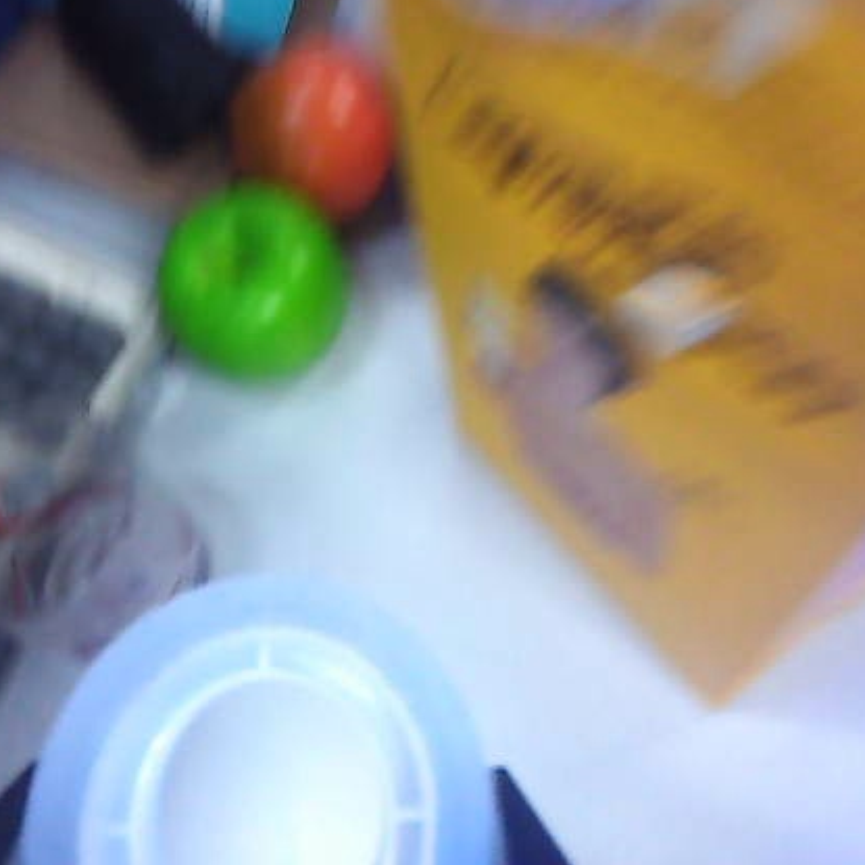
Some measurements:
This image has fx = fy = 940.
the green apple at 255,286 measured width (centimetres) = 8
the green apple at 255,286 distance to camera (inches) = 15
